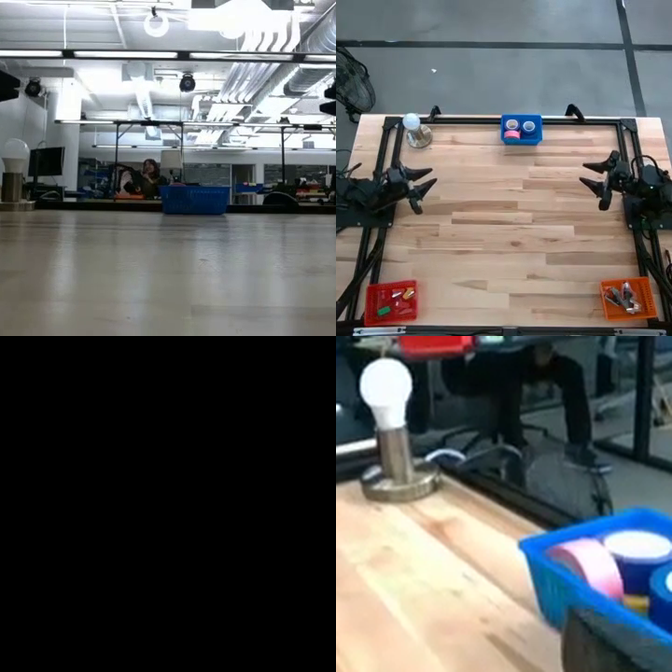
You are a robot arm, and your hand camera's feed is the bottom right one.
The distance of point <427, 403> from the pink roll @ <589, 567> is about 337.5 cm.
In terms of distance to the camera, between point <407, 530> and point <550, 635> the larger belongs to point <407, 530>.
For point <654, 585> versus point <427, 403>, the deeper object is point <427, 403>.
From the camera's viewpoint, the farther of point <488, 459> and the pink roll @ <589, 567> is point <488, 459>.
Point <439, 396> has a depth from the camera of 366.5 cm.
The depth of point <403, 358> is 240.1 cm.
